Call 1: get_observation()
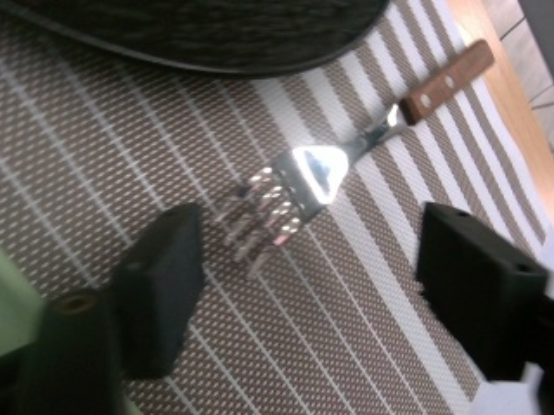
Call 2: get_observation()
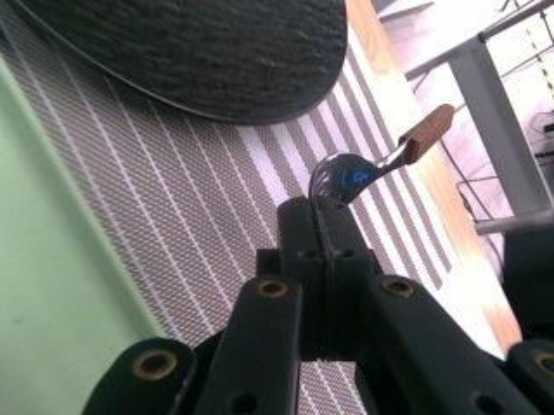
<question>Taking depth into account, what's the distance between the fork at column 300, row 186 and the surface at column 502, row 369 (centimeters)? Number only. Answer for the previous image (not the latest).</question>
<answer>7.9</answer>
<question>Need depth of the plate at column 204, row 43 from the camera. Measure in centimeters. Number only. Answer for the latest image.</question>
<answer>16.8</answer>
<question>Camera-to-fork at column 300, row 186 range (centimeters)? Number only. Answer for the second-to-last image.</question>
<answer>13.0</answer>
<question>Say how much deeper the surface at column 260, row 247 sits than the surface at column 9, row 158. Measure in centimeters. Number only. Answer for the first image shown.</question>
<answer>3.3</answer>
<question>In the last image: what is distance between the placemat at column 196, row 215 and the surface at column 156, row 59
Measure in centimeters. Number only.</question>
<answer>6.4</answer>
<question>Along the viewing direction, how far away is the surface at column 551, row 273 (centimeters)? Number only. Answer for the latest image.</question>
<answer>202.9</answer>
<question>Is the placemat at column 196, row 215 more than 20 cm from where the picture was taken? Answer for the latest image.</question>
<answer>No</answer>
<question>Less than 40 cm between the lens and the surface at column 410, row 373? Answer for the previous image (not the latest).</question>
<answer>Yes</answer>
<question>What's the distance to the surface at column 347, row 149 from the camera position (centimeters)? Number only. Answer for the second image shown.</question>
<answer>24.4</answer>
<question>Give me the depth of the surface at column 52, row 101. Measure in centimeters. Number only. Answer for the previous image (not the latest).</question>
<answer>9.2</answer>
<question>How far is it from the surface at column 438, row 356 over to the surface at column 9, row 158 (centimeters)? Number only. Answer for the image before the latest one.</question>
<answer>16.6</answer>
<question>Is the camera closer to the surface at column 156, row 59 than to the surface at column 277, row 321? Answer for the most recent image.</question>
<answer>No</answer>
